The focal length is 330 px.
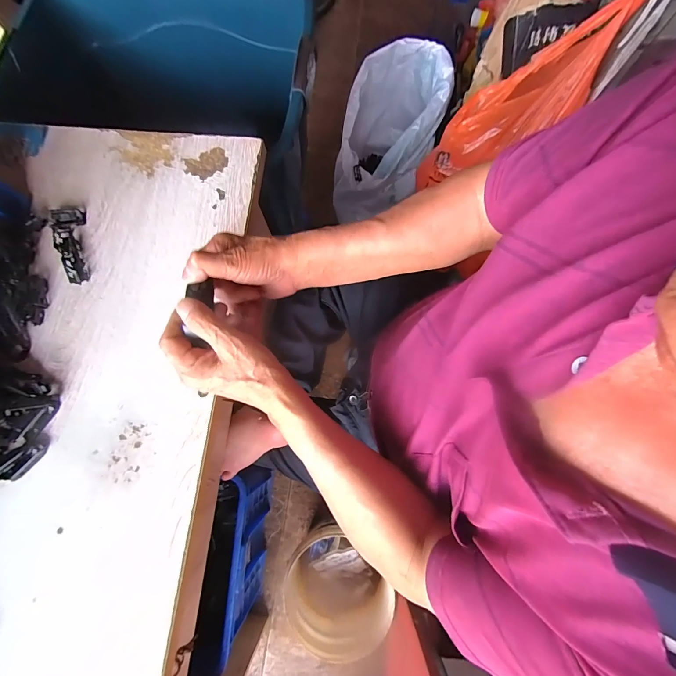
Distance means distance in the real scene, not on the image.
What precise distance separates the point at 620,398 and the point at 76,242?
567 mm

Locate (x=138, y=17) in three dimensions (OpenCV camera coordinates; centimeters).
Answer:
(-41.2, -66.2, 68.7)

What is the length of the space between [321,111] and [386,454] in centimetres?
145.7

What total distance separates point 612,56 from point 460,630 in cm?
64.2

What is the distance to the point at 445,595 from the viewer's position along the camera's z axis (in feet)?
0.890

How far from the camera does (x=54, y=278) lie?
1.377 feet

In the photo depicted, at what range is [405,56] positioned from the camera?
0.818 meters

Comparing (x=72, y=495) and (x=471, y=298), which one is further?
(x=72, y=495)

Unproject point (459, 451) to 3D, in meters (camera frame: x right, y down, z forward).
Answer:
(0.104, 0.097, 0.283)

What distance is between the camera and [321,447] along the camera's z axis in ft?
1.033

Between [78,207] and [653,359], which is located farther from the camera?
[78,207]

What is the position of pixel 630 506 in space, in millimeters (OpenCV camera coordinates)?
(136, 79, 155)

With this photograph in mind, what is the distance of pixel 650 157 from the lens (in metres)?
0.178

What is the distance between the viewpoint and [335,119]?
4.606ft

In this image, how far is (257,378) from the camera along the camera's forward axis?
0.299 meters

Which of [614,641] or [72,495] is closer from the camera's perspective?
[614,641]

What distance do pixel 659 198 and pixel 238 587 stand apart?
3.179ft

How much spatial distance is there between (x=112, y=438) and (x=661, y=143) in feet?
1.690

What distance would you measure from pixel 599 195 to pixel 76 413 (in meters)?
0.520

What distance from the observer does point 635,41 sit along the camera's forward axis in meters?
0.387

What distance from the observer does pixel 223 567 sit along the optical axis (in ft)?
2.790

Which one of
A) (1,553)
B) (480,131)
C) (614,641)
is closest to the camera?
(614,641)

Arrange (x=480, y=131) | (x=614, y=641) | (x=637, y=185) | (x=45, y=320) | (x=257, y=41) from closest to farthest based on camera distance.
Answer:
1. (x=614, y=641)
2. (x=637, y=185)
3. (x=45, y=320)
4. (x=480, y=131)
5. (x=257, y=41)
